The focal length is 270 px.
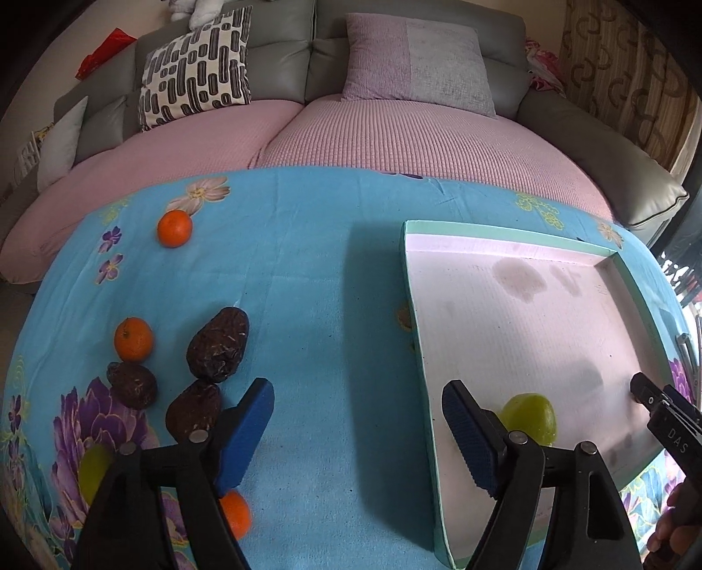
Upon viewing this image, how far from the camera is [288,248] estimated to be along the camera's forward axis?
0.698 ft

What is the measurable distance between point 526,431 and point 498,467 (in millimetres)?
64

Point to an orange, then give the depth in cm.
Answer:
(174, 228), 20.0 cm

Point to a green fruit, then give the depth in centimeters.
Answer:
(532, 417), 10.8 centimeters

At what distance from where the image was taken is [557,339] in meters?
0.171

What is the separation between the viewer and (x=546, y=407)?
111mm

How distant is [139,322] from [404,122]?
1.574 ft

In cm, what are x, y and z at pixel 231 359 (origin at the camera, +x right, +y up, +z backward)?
(-7.2, -2.9, -14.1)

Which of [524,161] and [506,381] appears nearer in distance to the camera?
[506,381]

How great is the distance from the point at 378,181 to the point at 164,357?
265 millimetres

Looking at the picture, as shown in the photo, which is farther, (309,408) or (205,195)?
(205,195)

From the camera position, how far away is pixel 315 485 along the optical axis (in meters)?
0.121

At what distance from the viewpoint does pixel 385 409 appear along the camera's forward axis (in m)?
0.147

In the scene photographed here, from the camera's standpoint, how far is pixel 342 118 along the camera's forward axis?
40.2 centimetres

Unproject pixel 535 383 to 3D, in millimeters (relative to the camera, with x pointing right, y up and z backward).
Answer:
(124, -52, -152)

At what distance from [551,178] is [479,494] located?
0.481 meters

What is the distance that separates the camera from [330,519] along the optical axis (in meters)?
0.110

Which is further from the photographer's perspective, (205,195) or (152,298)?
(205,195)

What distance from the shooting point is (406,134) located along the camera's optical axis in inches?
14.15
